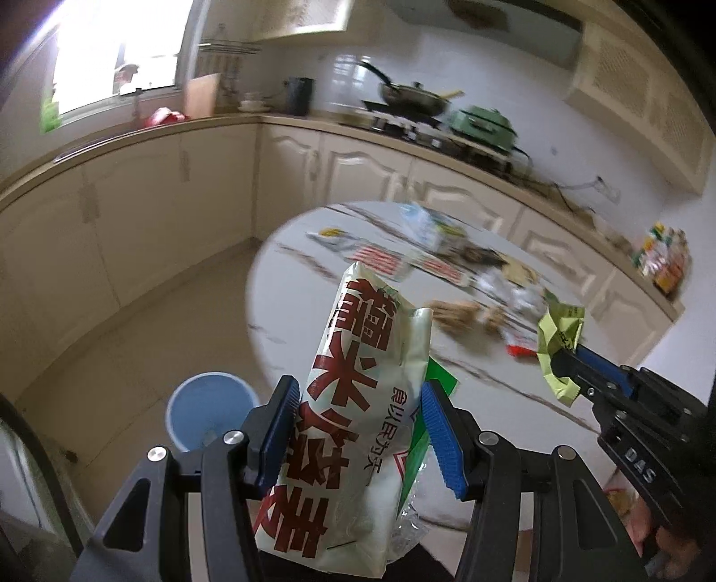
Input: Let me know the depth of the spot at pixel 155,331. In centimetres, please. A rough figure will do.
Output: 101
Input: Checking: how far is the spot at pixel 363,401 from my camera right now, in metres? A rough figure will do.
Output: 0.10
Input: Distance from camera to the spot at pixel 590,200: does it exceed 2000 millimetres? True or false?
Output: False
